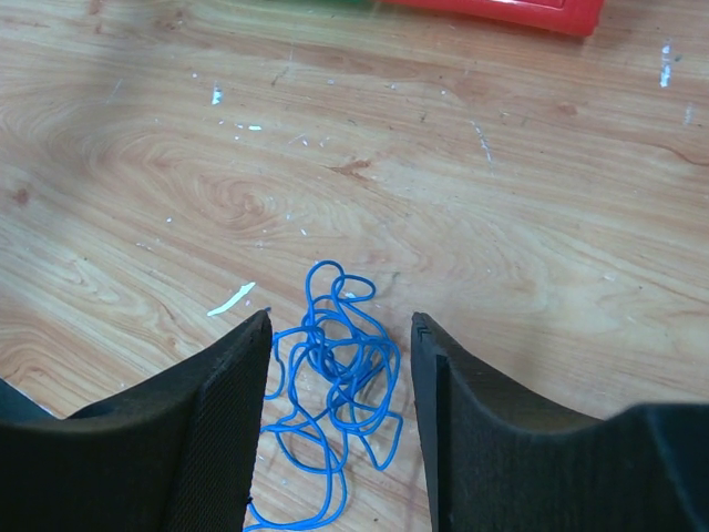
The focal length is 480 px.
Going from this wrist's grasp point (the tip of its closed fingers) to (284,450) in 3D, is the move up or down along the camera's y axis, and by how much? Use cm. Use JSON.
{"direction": "down", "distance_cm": 7.3}

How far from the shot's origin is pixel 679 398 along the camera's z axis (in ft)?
0.616

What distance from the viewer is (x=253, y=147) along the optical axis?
0.952ft

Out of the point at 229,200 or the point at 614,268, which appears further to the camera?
the point at 229,200

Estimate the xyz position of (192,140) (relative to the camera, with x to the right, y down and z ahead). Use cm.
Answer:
(-10.5, -8.2, 30.9)

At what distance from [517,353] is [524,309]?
0.065 ft

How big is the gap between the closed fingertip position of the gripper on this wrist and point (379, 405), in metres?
0.094

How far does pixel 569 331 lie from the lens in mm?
207

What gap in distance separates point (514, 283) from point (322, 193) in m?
0.114

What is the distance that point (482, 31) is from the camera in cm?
25.5

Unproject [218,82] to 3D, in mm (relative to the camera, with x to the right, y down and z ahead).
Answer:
(-89, -121, 312)

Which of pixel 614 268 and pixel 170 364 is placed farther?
pixel 170 364

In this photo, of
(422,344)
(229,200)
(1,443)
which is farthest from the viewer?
(229,200)

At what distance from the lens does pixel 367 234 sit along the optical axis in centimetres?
25.1

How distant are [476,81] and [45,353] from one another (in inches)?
12.30

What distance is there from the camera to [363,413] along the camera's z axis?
23.0 cm

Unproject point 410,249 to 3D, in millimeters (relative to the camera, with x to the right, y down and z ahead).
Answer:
(28, -8, 241)

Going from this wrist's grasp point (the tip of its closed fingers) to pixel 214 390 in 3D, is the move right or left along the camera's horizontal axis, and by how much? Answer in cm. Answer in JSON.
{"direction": "left", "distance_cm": 2.2}

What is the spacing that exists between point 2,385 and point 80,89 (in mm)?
219

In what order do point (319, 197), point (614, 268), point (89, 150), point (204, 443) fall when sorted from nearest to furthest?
point (204, 443) → point (614, 268) → point (319, 197) → point (89, 150)

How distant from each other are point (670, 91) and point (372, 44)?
0.157 meters

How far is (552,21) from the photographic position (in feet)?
0.701

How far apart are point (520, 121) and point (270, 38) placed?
171mm

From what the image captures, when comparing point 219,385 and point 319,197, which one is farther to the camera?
point 319,197

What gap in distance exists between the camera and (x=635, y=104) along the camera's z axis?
0.718ft

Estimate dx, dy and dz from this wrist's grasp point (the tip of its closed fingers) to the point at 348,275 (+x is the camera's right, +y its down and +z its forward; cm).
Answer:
(0.1, -1.4, 9.8)

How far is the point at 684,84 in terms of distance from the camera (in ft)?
0.700
